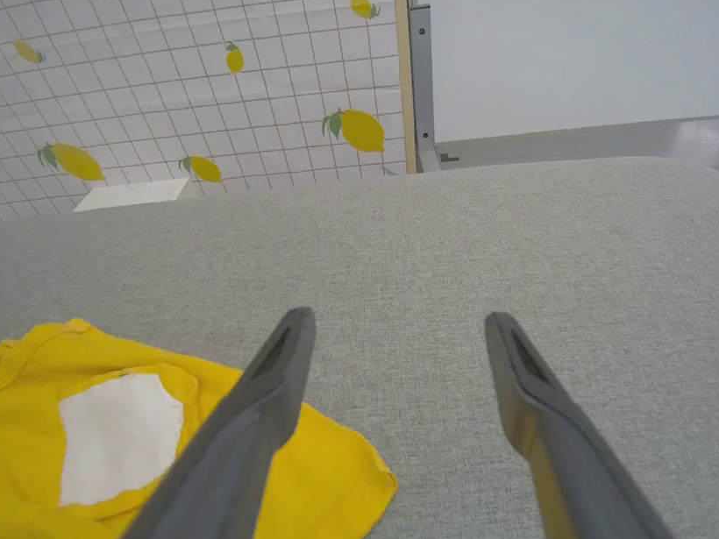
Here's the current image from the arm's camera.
> Could you figure out which of the spot at column 644, row 216 and the white panel located at column 657, row 48 is farther away? Format: JSON
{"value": "white panel located at column 657, row 48"}
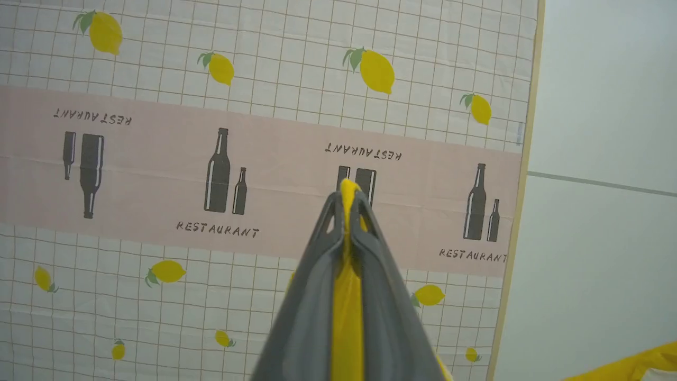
> Could you figure out which of the tan edge strip located at column 523, row 185 and the printed cloth located at column 158, row 64 is farther away? Format: JSON
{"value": "tan edge strip"}
